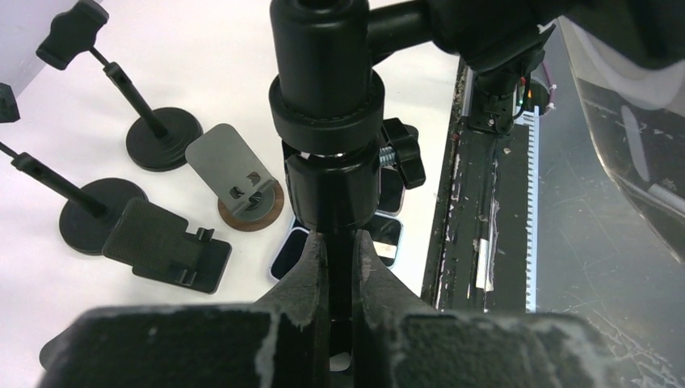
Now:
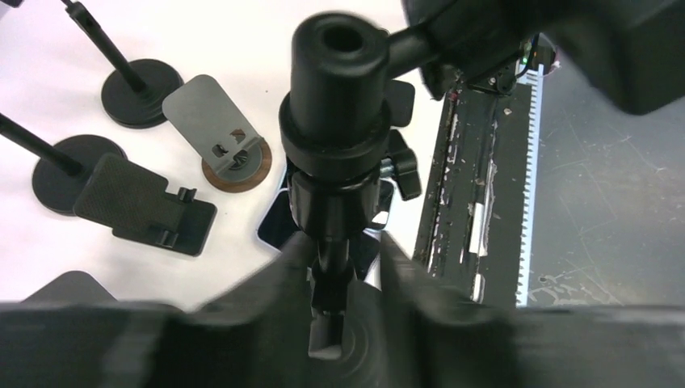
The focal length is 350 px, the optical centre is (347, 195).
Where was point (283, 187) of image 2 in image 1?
[294, 225]
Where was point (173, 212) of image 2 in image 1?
[192, 252]
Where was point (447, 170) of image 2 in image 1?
[452, 207]
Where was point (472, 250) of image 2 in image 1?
[478, 285]
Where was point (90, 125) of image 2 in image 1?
[114, 169]
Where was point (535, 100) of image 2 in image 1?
[532, 140]
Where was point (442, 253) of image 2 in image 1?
[449, 288]
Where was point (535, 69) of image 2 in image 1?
[531, 110]
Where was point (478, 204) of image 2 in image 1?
[483, 240]
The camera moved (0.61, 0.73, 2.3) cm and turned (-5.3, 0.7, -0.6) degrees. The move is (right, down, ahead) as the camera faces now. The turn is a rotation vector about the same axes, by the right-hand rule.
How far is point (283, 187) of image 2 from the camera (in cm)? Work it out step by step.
Same point in image 1: (294, 225)
Lens distortion: small
Corrected for the turn = (294, 225) rotated by (5.3, -0.7, 0.6) degrees = (290, 192)
Disparity in x = 290 − 283 = 7 px, too small to triangulate
Depth ≈ 45.6 cm
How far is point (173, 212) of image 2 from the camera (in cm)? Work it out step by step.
Same point in image 1: (192, 252)
Lens distortion: small
Corrected for the turn = (192, 252) rotated by (5.3, -0.7, 0.6) degrees = (188, 218)
Disparity in x = 188 − 173 = 15 px
Pixels from centre = 188 − 347 = -159 px
Depth = (focal length × move right − pixels from centre × move ahead) / disparity = (350 × 0.61 − (-159) × 2.3) / 15 = (213.5 − (-365.7)) / 15 = 579.2 / 15 = 38.6 cm
